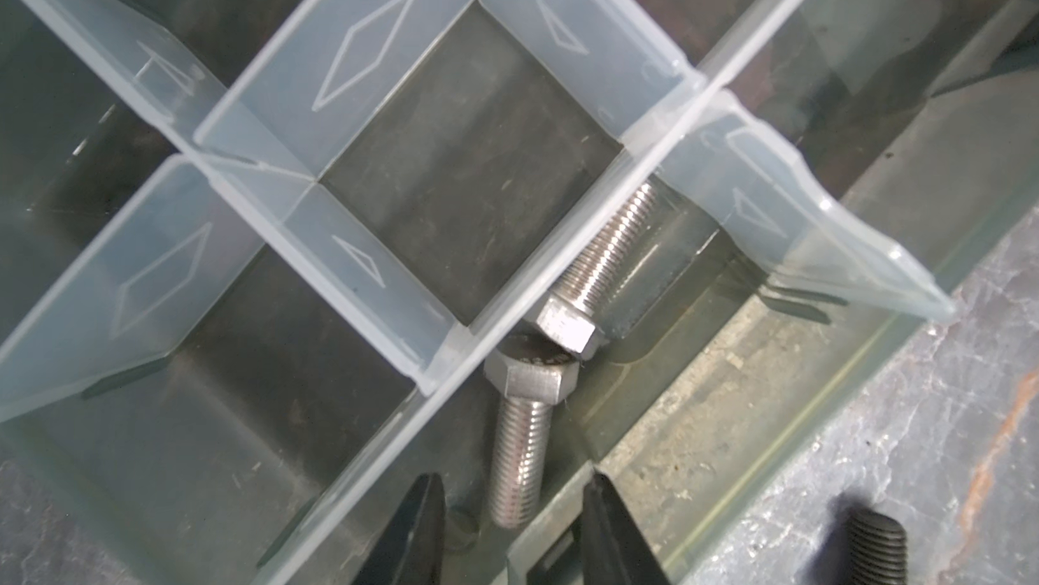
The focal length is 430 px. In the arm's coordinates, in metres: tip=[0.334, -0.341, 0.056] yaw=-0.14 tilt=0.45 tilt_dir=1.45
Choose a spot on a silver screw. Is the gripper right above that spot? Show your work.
Silver screw: pixel (522, 445)
Spot straight below the gripper: (506, 451)
Error right in the image ≈ 0.004 m
Error up in the image ≈ 0.002 m
Image right, in the arm's axes = (cos(yaw), sin(yaw)) = (cos(-0.14), sin(-0.14)) = (0.990, -0.140)
Image up, in the arm's axes = (-sin(yaw), cos(yaw)) = (0.140, 0.990)
Move = error right · image right + error up · image up = 0.004 · (0.990, -0.140) + 0.002 · (0.140, 0.990) = (0.004, 0.001) m
New position = tip + move = (0.334, -0.341) + (0.004, 0.001) = (0.338, -0.340) m
Length of the move = √(0.004² + 0.001²) = 0.004 m
Lined up (within 0.02 m)? 0.004 < 0.02, so yes
